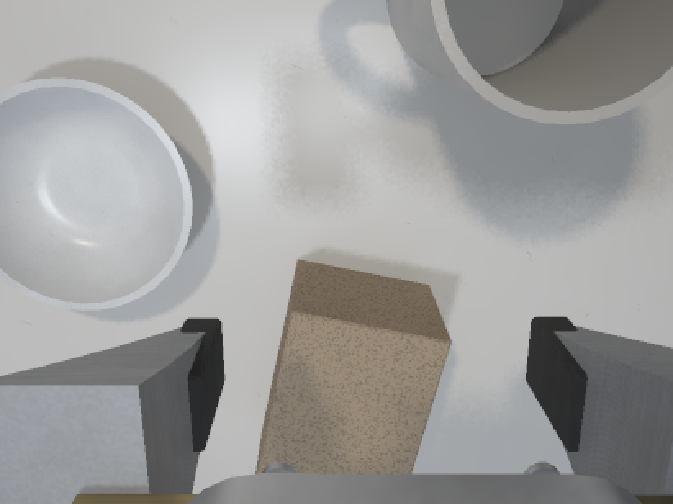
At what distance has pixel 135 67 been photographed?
0.246 meters

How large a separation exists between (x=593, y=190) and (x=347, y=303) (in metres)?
0.111

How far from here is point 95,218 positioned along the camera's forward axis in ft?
0.858

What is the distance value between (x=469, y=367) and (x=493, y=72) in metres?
0.126

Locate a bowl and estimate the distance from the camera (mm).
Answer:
(72, 193), 258 mm

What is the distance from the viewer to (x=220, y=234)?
269 millimetres

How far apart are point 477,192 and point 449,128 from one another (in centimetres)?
2.9

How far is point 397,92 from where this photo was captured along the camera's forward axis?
25.1 centimetres

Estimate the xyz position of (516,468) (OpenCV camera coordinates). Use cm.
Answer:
(8.4, 10.1, 31.1)

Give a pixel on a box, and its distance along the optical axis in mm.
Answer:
[352,373], 232 mm

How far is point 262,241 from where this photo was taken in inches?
10.64

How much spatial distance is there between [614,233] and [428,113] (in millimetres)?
92

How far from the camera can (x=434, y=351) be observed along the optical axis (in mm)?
229

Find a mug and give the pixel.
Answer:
(539, 9)

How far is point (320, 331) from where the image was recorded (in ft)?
0.742

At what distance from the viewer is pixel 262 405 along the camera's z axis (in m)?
0.297

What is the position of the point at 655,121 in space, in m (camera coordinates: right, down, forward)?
(0.123, -0.050, 0.257)
